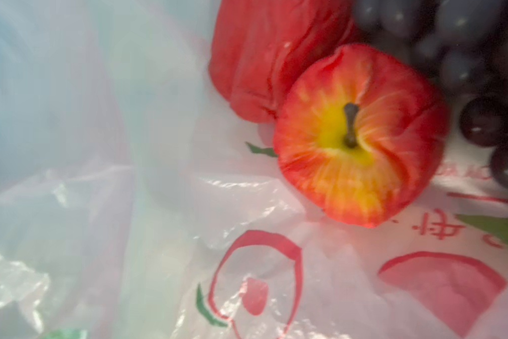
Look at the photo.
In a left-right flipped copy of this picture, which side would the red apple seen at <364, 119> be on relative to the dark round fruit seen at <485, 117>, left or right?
Right.
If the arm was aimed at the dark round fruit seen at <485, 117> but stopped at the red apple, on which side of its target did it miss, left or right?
Left.
